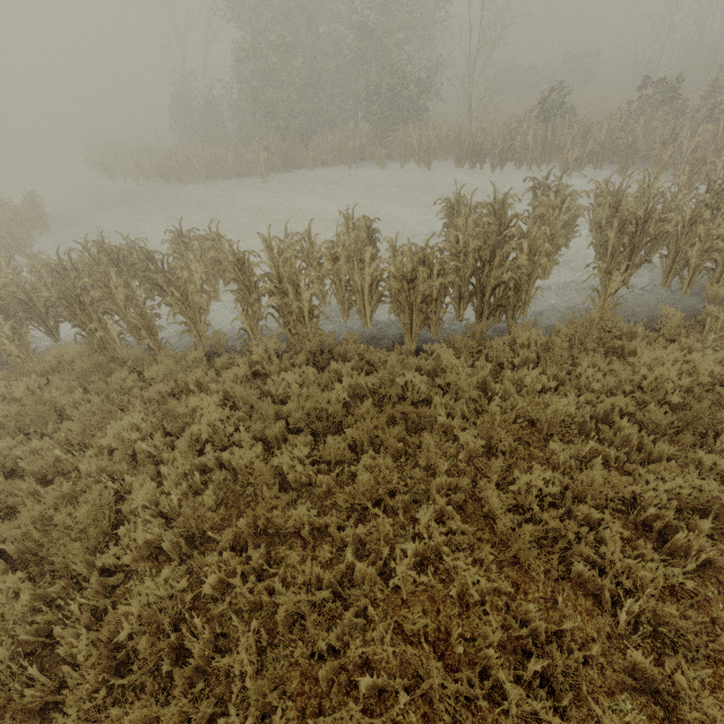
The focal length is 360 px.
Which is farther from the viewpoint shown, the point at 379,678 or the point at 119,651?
the point at 119,651

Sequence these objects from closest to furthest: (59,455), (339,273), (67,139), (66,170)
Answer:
(59,455)
(339,273)
(66,170)
(67,139)

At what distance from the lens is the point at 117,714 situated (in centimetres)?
307

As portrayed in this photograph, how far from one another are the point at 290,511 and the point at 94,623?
7.54ft

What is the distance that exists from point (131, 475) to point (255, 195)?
58.1 feet

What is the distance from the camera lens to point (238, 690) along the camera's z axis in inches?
120

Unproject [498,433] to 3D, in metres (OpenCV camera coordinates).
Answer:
(1.88, 0.99, 5.00)

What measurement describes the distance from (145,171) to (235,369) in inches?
1036

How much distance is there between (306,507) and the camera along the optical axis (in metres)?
4.36

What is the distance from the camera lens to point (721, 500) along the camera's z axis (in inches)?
152

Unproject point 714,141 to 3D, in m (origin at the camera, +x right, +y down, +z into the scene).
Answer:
(11.69, -7.30, 12.01)

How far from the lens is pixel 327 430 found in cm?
561

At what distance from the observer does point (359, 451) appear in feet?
17.0

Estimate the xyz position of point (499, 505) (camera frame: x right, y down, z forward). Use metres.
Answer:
(1.58, 1.64, 4.16)

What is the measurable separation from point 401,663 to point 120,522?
396cm

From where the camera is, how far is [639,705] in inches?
117

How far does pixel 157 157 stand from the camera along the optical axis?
26.0 metres

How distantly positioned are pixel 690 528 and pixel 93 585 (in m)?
6.52

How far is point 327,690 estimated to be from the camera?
3279mm

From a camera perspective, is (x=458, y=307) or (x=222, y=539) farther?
(x=458, y=307)

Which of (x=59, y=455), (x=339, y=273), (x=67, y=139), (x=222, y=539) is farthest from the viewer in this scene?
(x=67, y=139)

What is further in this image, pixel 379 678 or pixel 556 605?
pixel 556 605

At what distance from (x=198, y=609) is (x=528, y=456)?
4.38 m
